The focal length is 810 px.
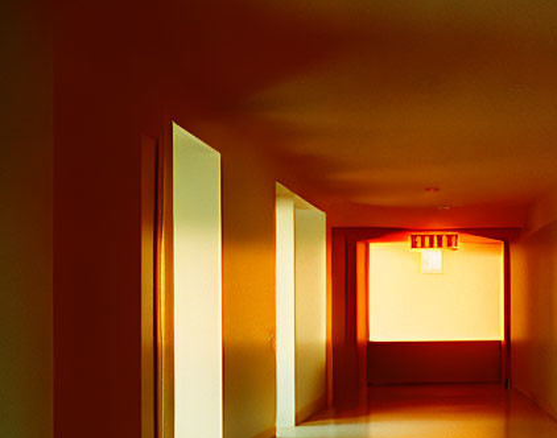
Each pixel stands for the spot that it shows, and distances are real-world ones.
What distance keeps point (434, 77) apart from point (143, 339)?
2.58m

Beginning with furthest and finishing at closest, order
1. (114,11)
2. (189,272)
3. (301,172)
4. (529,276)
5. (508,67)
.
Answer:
(529,276)
(301,172)
(189,272)
(508,67)
(114,11)

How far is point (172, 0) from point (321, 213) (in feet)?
26.1

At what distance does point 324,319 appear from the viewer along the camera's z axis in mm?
12142

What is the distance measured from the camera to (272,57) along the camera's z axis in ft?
16.6

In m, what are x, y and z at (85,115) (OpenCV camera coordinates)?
(-1.05, -0.56, 4.51)

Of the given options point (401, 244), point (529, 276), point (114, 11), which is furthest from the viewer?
point (401, 244)

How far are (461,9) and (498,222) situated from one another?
975 cm

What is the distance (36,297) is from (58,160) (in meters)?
0.74

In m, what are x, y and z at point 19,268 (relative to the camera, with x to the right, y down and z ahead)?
(-1.19, 0.23, 3.76)

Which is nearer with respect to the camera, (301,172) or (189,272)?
(189,272)

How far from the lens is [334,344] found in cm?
1317

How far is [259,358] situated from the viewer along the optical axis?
317 inches

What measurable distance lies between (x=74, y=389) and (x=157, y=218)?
1.59 m

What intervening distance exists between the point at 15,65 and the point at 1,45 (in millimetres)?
125

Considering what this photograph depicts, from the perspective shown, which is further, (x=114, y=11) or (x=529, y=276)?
(x=529, y=276)

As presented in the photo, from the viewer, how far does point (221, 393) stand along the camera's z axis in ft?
22.5

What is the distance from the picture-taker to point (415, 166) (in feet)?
29.7

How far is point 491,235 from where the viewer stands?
1372 centimetres

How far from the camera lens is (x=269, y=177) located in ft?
28.3

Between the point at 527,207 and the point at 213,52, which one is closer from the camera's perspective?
the point at 213,52

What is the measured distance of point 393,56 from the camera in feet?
16.3

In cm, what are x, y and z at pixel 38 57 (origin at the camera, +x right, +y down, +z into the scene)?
(-115, -77, 404)
